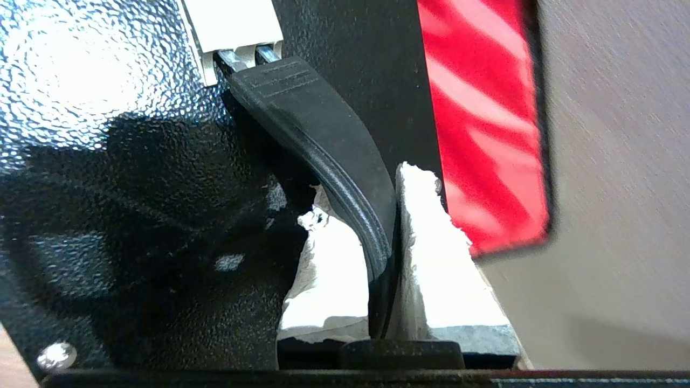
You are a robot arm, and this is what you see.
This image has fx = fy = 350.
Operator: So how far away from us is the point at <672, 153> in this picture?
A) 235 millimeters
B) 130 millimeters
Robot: A
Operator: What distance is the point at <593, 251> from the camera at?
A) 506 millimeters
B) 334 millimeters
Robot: B
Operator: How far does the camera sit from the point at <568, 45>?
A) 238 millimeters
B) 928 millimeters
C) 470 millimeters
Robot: A
